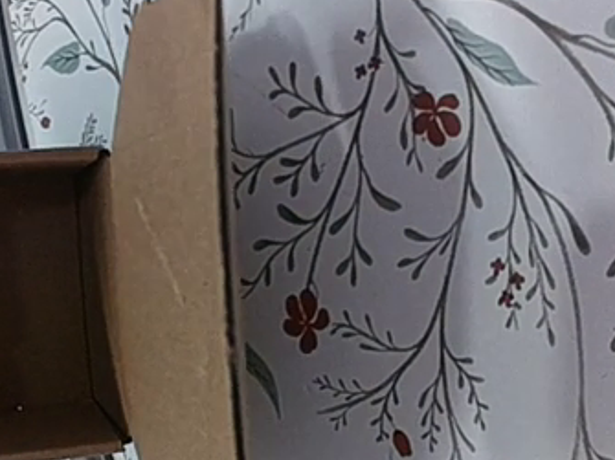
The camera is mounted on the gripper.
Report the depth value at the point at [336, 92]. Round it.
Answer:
18 centimeters
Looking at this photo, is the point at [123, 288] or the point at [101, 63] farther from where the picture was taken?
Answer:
The point at [101, 63]
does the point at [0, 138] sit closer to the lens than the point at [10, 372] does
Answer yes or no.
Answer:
No
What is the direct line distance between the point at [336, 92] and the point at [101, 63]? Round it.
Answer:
12 centimeters
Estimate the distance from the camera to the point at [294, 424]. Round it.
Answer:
20 centimeters
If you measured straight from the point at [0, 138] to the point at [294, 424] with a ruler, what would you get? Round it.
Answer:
23 centimeters
